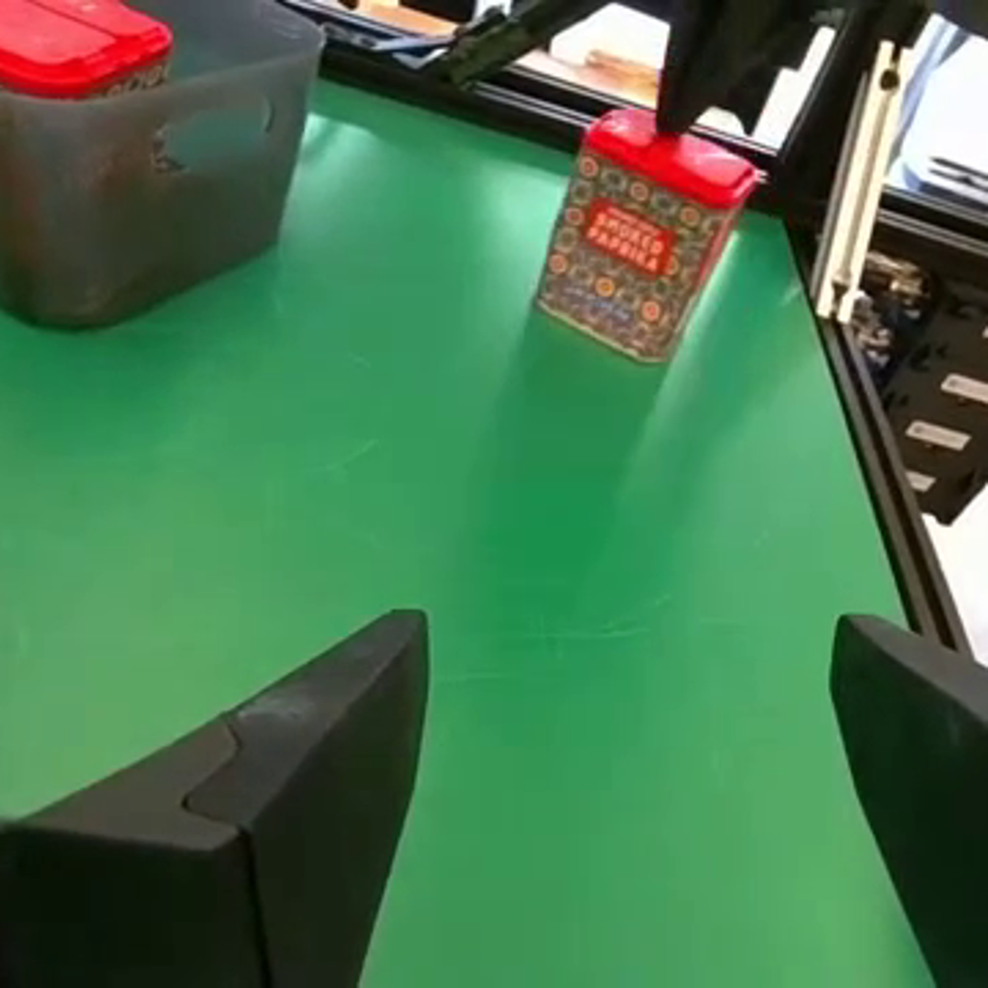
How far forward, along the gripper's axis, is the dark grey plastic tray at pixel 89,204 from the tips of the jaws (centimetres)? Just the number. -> 18.3
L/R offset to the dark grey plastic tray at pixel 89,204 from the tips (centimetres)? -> left 14.4
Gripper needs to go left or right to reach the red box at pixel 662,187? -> right
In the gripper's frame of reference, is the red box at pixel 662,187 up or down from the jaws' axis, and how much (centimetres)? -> up 5.3
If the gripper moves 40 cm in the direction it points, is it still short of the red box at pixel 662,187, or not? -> No.
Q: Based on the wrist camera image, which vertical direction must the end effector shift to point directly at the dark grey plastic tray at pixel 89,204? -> up
